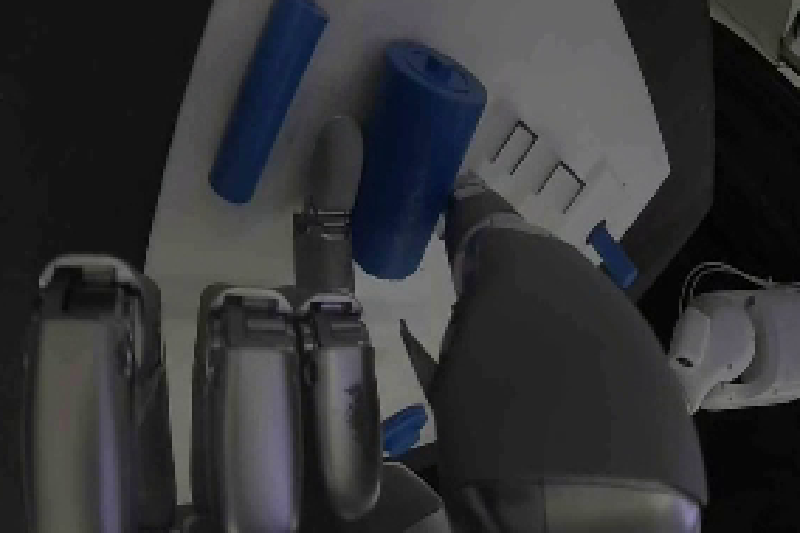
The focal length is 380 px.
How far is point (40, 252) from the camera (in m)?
0.100
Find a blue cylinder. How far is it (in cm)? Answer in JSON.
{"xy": [426, 111], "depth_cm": 10.1}
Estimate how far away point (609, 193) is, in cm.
24.7
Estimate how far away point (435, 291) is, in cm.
21.5
